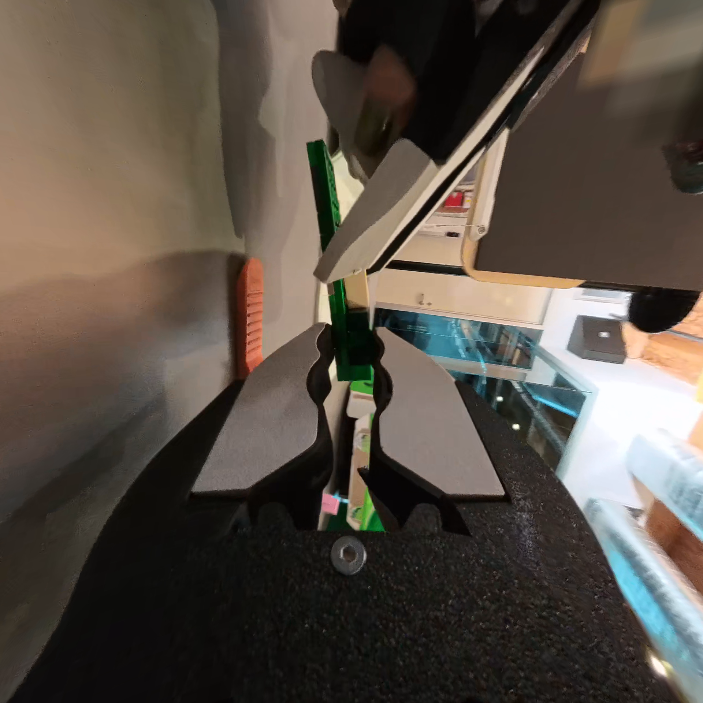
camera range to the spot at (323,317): 272 mm
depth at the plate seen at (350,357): 133 mm
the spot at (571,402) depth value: 3075 mm
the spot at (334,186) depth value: 123 mm
